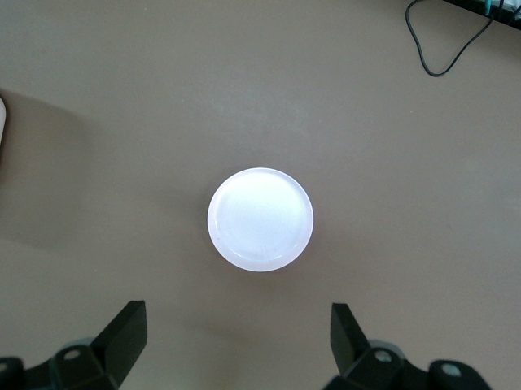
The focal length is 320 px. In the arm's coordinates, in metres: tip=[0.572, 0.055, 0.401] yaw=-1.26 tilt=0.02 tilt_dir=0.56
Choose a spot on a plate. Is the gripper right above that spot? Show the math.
Plate: at (259, 210)
Going straight down, the gripper lands at: (255, 208)
Error right in the image ≈ 0.007 m
Error up in the image ≈ -0.005 m
Image right, in the arm's axes = (cos(yaw), sin(yaw)) = (cos(-1.26), sin(-1.26)) = (0.306, -0.952)
Image up, in the arm's axes = (-sin(yaw), cos(yaw)) = (0.952, 0.306)
Move = error right × image right + error up × image up = 0.007 × (0.306, -0.952) + (-0.005) × (0.952, 0.306) = (-0.003, -0.008) m
New position = tip + move = (0.572, 0.055) + (-0.003, -0.008) = (0.569, 0.047) m
Length of the move = √((-0.003)² + (-0.008)²) = 0.009 m
Lined up (within 0.02 m)? 0.009 < 0.02, so yes
